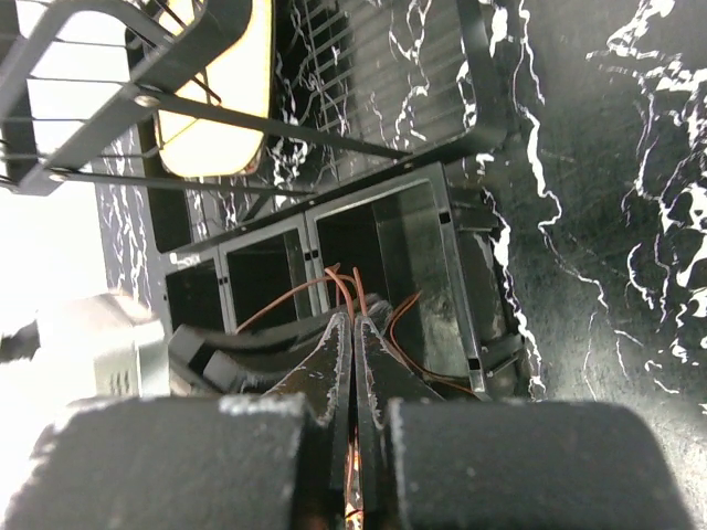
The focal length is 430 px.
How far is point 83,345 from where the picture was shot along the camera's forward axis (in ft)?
0.384

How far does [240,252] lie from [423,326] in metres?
0.180

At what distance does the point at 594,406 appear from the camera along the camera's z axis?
0.034 metres

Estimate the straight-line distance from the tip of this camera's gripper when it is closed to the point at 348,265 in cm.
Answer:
19.9

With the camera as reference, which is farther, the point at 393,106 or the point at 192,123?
the point at 192,123

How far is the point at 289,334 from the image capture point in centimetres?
22.0

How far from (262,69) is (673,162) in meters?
0.321

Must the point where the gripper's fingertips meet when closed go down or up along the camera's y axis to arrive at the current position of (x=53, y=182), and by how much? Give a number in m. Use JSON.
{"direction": "up", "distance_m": 0.066}

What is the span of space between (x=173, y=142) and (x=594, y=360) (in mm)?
466

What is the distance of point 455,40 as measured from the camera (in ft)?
1.089

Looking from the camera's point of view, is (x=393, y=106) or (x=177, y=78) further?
(x=393, y=106)

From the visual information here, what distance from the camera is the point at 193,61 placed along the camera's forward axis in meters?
0.144

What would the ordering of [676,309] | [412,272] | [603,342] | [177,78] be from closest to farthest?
[177,78]
[676,309]
[603,342]
[412,272]

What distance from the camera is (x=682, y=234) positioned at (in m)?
0.251

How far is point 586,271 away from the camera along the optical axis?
0.935 feet

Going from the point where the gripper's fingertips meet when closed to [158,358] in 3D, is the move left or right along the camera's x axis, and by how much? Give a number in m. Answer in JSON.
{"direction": "left", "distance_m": 0.058}

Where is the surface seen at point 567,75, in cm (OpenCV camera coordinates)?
(13.9, -12.9, 28.5)

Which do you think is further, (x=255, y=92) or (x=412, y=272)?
(x=255, y=92)

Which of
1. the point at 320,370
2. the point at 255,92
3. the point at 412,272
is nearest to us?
the point at 320,370

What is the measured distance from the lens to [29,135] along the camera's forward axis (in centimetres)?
24.0

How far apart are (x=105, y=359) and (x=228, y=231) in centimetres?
30.7

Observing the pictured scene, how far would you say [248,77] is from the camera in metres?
0.400

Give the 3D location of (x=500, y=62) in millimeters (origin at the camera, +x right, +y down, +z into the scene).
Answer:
(104, -151, 312)

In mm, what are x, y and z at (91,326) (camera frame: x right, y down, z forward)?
(-75, 16, 121)

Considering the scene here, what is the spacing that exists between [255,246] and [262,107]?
0.410 feet

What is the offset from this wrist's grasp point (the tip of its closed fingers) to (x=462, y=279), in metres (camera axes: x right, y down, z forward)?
(0.063, -0.013, 0.106)

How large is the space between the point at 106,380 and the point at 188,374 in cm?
5.1
